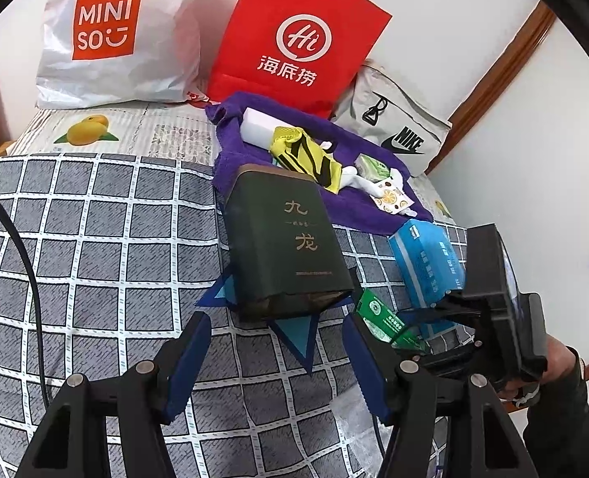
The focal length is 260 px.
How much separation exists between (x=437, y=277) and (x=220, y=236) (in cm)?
25.6

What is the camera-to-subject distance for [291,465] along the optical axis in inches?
5.17

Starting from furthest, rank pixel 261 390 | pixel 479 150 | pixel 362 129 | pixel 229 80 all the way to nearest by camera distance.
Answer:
pixel 479 150, pixel 362 129, pixel 229 80, pixel 261 390

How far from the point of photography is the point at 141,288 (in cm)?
16.5

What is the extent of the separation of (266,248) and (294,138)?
157 millimetres

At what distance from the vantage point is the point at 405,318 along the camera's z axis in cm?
26.4

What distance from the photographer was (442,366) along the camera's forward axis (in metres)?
0.177

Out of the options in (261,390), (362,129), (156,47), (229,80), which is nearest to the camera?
(261,390)

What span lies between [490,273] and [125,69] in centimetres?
41.5

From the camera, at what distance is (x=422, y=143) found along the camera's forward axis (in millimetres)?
507

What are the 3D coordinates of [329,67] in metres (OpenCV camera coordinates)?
(0.063, -0.283, 0.349)

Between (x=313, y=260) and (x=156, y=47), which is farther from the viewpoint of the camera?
(x=156, y=47)

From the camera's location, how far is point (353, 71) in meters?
0.361

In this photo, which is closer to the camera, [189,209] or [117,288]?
[117,288]

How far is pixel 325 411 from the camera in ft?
0.581

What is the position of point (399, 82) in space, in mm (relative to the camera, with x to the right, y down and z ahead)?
(224, -327, 429)

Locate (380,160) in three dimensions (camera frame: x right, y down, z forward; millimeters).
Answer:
(173, -156, 474)

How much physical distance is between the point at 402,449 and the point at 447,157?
0.915m

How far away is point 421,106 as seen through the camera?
46.9 cm

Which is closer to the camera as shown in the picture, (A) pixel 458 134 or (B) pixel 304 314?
(B) pixel 304 314

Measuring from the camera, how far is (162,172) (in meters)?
0.217

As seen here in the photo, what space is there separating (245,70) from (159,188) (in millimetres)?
258

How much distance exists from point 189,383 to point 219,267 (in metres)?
0.135
